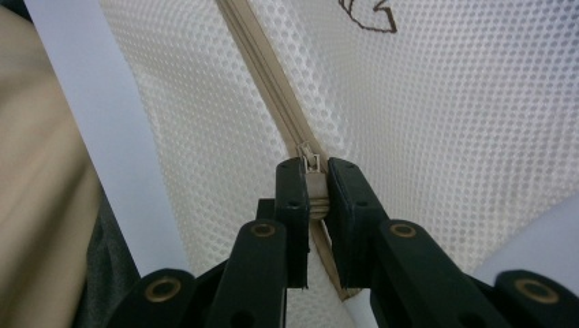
The spot at pixel (x=339, y=125) lies at roughly 10cm from the camera.
The image puts the spot at pixel (x=247, y=202) at a depth of 12cm.
Seen from the camera, the spot at pixel (x=560, y=228) lies at a depth of 14cm.
From the viewpoint of this photo, the spot at pixel (x=490, y=157) is 15cm away.
